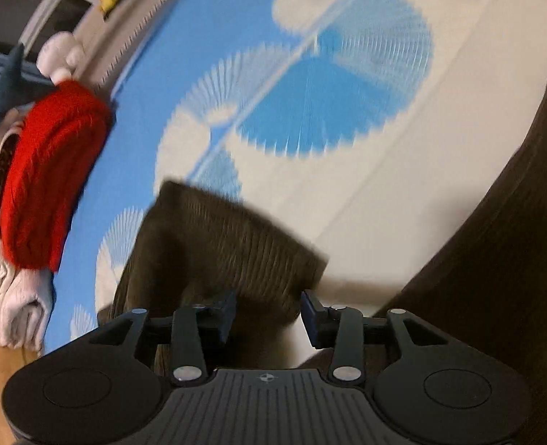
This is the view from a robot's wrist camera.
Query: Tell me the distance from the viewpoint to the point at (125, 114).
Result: It's about 54.1 cm away.
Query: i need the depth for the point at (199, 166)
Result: 31.1 cm from the camera.
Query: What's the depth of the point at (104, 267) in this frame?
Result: Maybe 43.6 cm.
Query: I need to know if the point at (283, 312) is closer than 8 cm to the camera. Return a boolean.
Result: False
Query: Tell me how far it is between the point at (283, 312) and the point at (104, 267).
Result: Approximately 41.4 cm.
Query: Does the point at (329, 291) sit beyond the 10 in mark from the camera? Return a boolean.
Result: False
